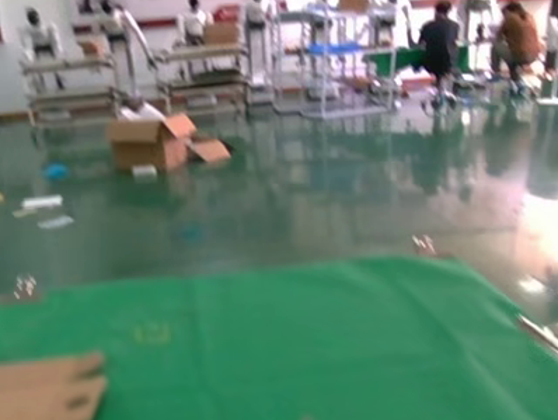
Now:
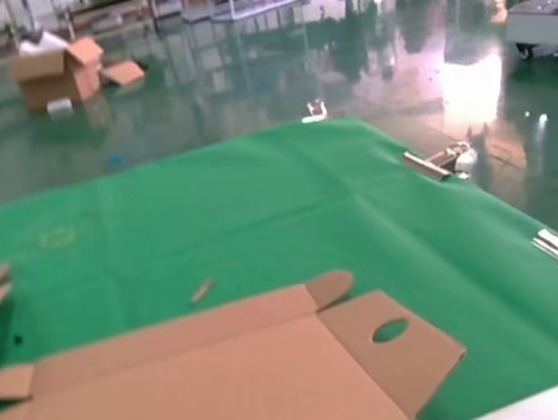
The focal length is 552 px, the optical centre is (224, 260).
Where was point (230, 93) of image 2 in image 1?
[306, 186]
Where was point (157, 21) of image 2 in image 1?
[249, 108]
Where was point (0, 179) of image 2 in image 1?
[77, 231]
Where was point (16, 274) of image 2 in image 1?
[109, 367]
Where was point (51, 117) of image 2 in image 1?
[135, 180]
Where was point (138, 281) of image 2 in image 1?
[234, 404]
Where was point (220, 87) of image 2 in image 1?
[298, 179]
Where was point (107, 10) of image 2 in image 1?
[204, 90]
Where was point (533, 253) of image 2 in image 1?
out of view
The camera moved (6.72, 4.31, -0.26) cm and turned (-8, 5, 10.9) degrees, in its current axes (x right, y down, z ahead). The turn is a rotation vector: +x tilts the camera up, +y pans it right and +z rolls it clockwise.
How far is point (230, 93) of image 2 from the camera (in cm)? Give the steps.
Match in image 1: (306, 186)
Lens distortion: small
Corrected for the turn = (306, 186) rotated by (8, -5, -10.9) degrees = (236, 97)
Shift in x = 236 - 230 = 6 px, too small to triangulate
Depth ≈ 381.9 cm
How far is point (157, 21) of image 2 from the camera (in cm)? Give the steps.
Match in image 1: (249, 108)
Lens distortion: small
Corrected for the turn = (249, 108) rotated by (8, -5, -10.9) degrees = (163, 24)
Shift in x = 163 - 157 = 6 px, too small to triangulate
Depth ≈ 641.5 cm
